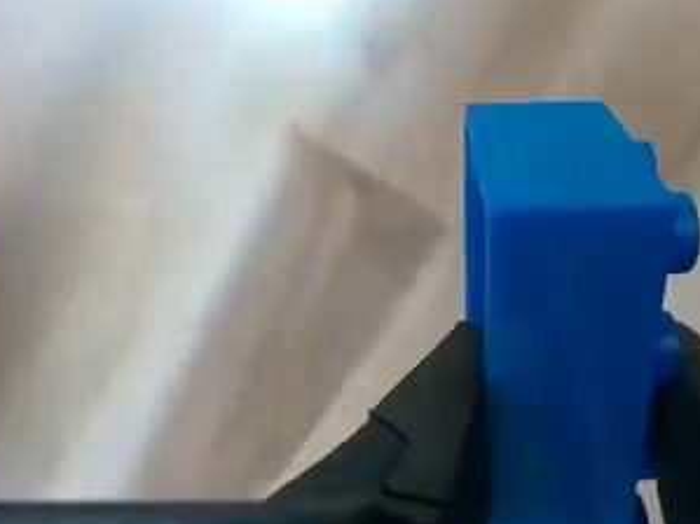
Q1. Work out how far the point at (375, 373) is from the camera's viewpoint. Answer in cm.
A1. roughly 18.7 centimetres

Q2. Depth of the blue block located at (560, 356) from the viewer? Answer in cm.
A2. roughly 8.0 centimetres

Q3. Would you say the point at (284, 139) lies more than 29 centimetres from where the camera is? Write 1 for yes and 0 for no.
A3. 0

